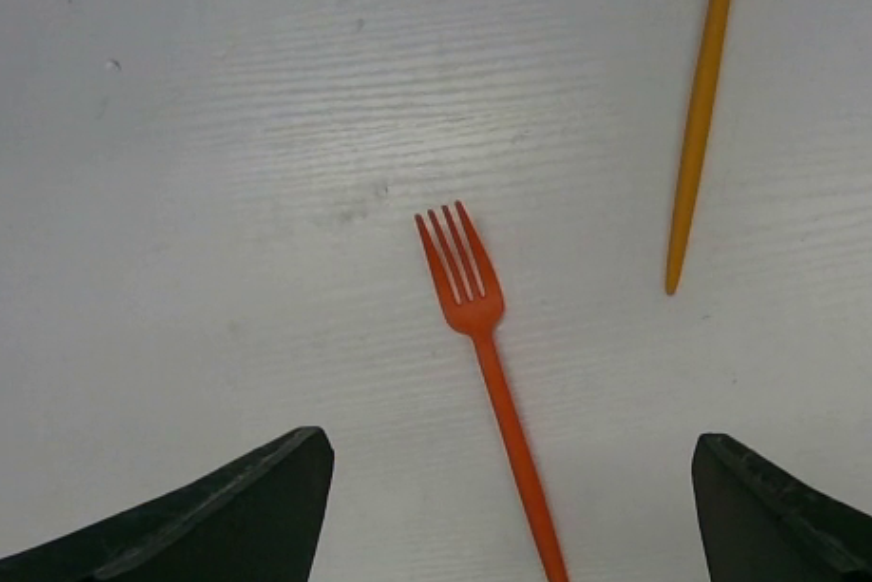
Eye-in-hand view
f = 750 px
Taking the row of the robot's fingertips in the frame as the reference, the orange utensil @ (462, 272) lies above it.
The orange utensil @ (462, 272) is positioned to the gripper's left.
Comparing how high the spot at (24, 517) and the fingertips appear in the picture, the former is lower.
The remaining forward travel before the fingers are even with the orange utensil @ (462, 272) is 116 mm.
